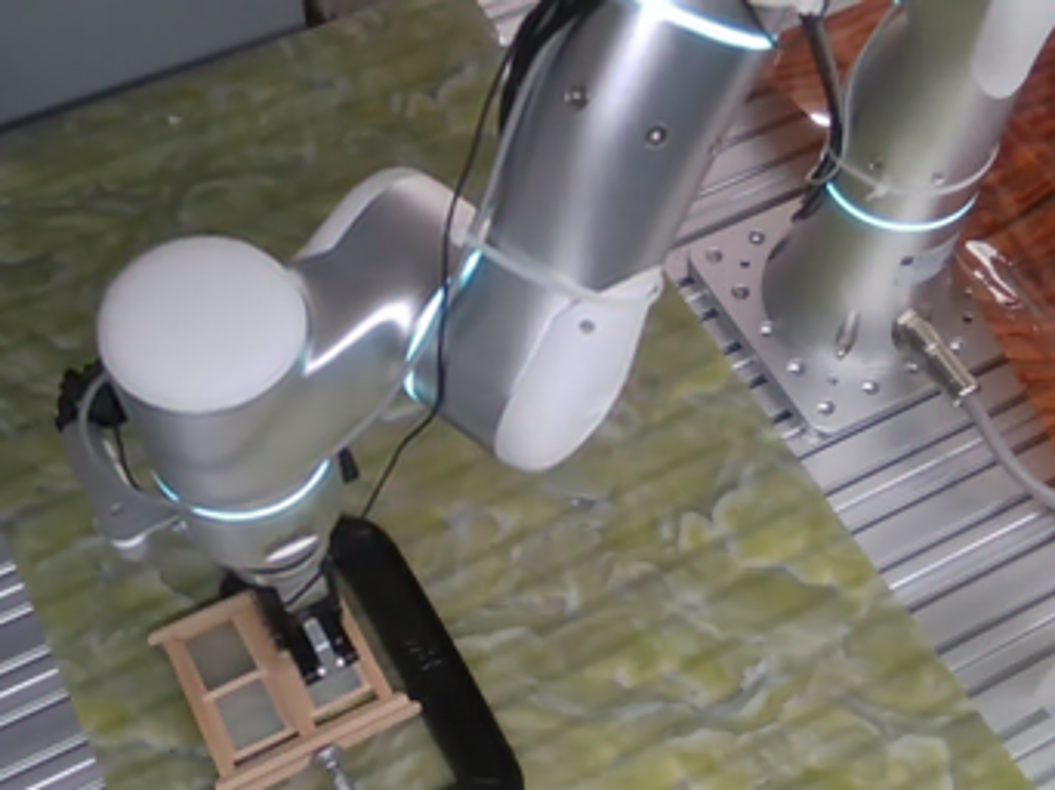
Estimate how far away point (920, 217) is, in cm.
107.4
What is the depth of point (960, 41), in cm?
92.5
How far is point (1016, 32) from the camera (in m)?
0.901
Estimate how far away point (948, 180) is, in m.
1.041
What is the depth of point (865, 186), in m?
1.066
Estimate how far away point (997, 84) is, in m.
0.961
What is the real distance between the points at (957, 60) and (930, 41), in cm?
2.2
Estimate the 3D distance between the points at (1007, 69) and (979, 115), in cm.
4.5
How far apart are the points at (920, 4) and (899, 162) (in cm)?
13.1
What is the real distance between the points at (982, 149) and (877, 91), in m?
0.091
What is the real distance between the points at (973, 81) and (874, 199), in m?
0.132
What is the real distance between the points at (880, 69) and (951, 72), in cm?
5.9
